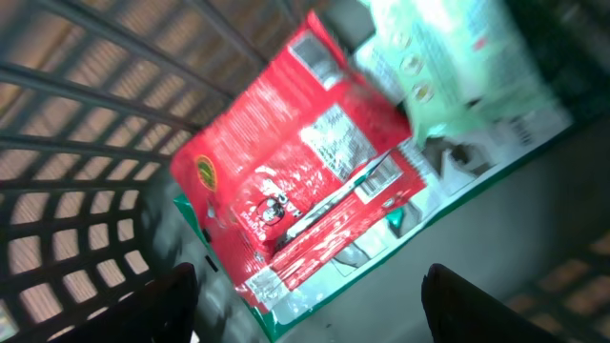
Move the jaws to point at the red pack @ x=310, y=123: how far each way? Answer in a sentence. Lining up the fingers on the red pack means moving them 0.002 m to the right and 0.012 m up.
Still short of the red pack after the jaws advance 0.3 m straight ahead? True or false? false
